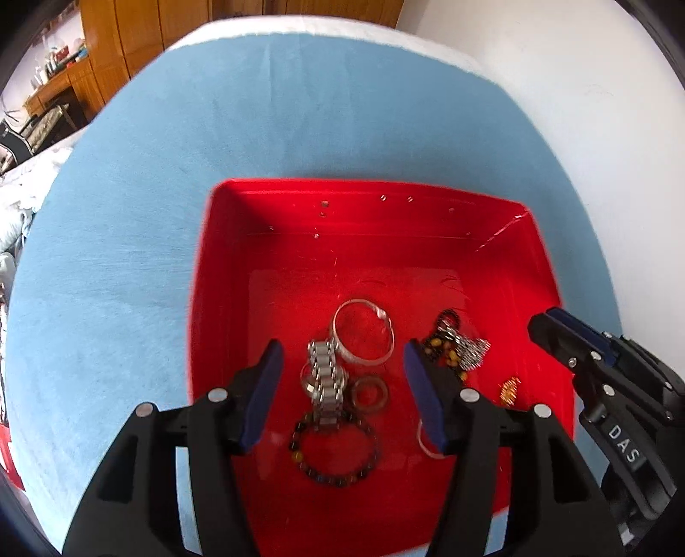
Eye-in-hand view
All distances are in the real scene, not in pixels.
how far away is the point at [539, 271] from the point at [374, 241]
Answer:
14.0 centimetres
how far away is the point at [402, 226] from the point at [443, 413]
Answer:
16.4 centimetres
how far away is the point at [370, 496] from the point at [370, 334]
Answer:
13.0 centimetres
Report the depth value at the point at [428, 199].
Answer:
17.4 centimetres
Estimate the camera's range to the point at [374, 241].
Answer:
22.2 centimetres
What's the distance from my viewpoint to the point at [402, 226]?
Answer:
20.8 centimetres
